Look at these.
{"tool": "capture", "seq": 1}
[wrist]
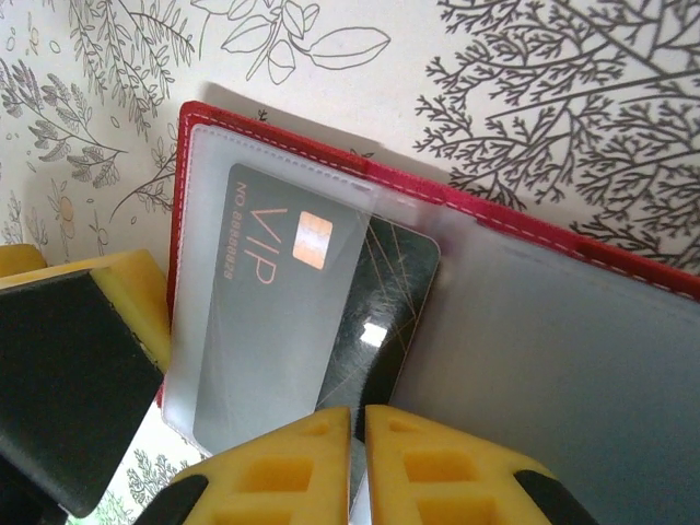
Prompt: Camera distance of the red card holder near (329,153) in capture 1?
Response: It's about 9.2cm away.

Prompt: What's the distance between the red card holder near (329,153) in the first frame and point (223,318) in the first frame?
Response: Roughly 5.4cm in a straight line.

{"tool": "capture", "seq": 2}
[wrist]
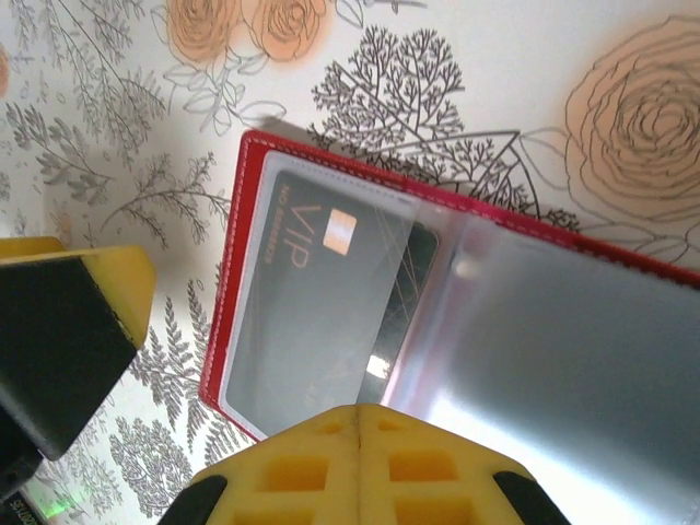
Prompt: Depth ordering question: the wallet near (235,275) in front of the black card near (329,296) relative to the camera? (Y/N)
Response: N.

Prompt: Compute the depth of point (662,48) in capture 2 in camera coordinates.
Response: Around 8.3cm.

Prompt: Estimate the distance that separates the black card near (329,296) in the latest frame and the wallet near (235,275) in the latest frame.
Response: I'd say 4.2cm.

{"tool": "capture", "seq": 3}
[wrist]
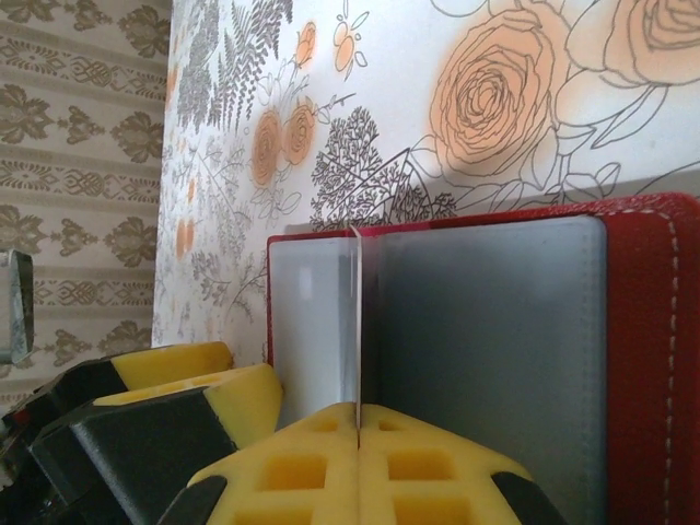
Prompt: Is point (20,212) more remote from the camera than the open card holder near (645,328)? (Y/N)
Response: Y.

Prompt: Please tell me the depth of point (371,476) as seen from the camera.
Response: Close to 6.3cm.

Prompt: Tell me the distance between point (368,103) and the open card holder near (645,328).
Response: It comes to 11.1cm.

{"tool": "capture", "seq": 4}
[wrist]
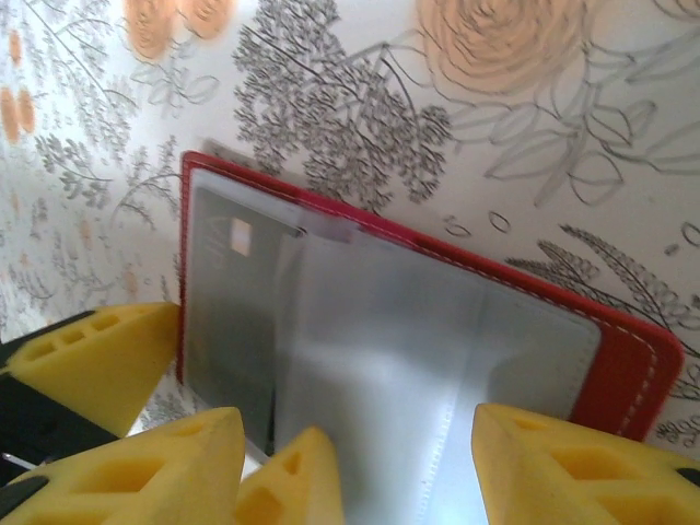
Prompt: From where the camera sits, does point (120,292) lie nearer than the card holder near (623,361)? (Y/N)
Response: N.

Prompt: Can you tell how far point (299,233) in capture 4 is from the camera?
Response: Approximately 12.5cm.

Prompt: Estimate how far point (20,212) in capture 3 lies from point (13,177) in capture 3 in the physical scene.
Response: Straight line: 4.1cm.

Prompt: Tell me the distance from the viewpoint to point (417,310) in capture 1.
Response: The depth is 8.6cm.

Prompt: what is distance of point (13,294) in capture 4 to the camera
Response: 39.1cm or so.

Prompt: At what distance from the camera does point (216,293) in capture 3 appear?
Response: I'd estimate 29.1cm.

